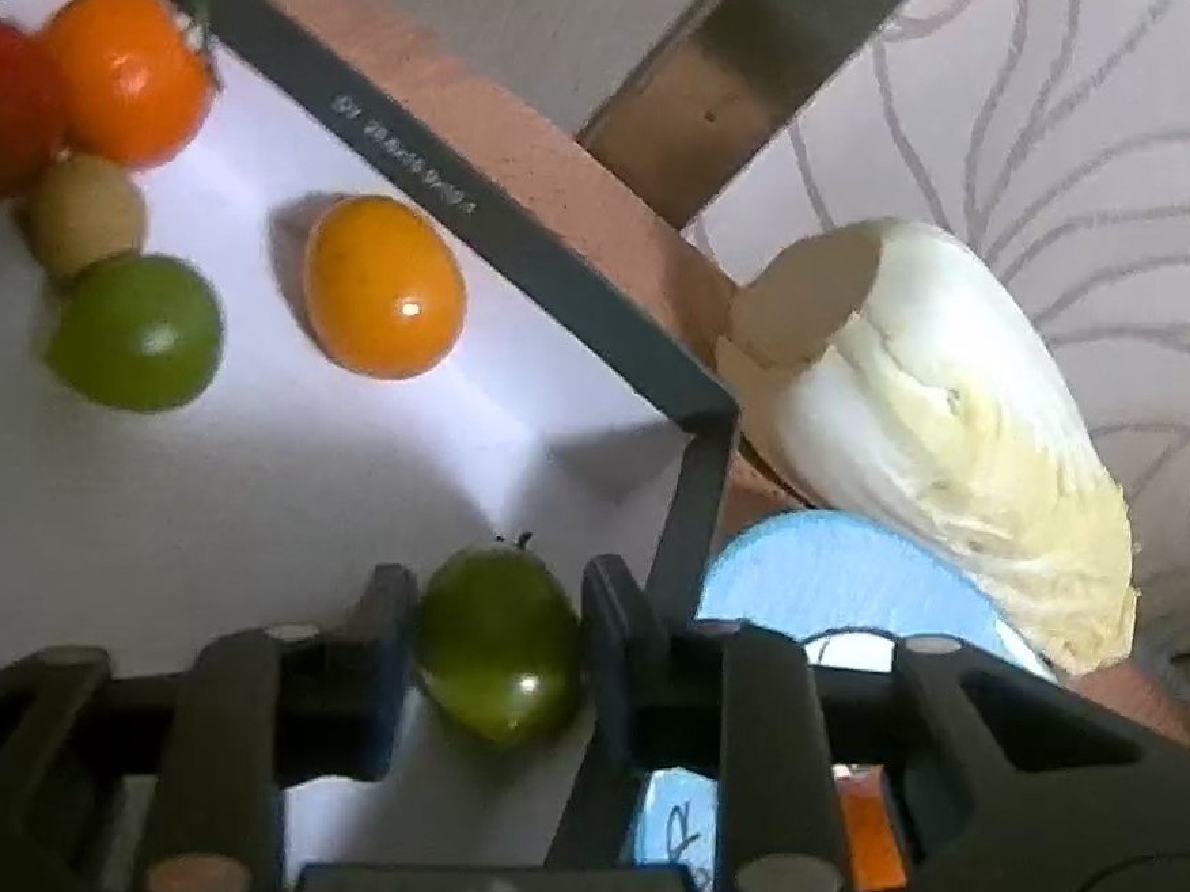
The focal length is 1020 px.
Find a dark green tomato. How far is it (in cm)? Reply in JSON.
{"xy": [497, 661], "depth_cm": 13.1}
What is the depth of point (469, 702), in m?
0.132
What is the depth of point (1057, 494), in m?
0.263
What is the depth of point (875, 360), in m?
0.243
